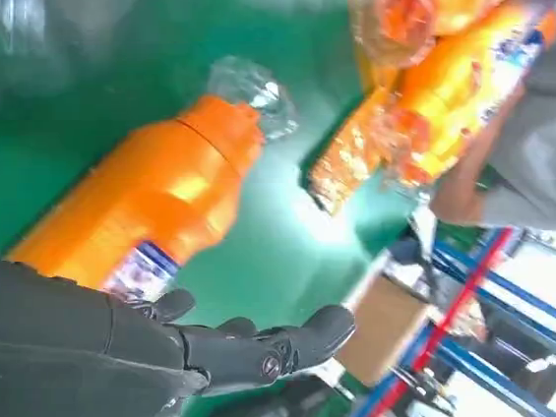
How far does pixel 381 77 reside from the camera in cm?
47.9

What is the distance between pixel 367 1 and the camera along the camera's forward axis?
36.1 centimetres

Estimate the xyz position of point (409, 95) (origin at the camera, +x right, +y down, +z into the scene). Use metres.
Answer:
(0.150, -0.129, 0.503)

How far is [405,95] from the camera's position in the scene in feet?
1.664

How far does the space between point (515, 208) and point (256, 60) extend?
850mm

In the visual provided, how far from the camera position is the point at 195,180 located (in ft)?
0.769

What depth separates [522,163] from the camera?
2.992 ft

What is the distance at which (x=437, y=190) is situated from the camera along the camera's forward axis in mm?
1008

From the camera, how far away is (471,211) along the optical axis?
1.013 m

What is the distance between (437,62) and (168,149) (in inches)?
14.91

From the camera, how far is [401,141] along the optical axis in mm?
543

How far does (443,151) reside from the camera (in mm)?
595

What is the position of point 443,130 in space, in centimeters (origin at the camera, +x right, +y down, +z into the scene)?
(20.1, -9.6, 53.9)

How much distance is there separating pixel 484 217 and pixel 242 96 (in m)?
0.891

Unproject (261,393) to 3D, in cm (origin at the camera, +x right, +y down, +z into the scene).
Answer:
(-3.1, 32.6, 73.9)
